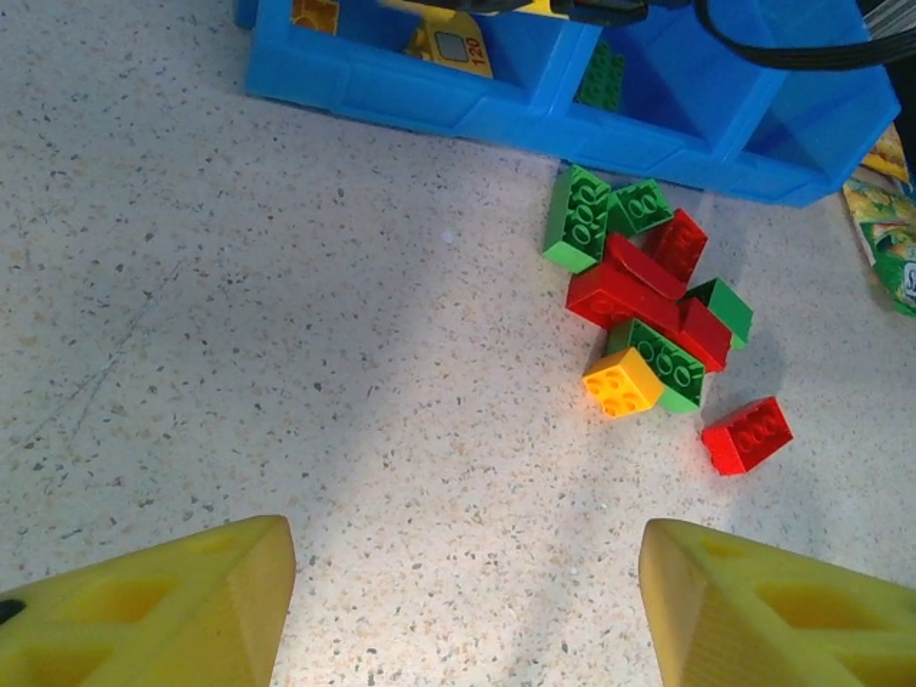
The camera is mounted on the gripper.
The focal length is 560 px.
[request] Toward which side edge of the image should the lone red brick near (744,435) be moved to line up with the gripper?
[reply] left
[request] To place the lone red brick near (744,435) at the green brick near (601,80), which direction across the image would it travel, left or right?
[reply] left
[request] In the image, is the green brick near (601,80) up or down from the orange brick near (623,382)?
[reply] up
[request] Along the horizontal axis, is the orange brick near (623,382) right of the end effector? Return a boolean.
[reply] true
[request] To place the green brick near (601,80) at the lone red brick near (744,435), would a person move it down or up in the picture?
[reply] down
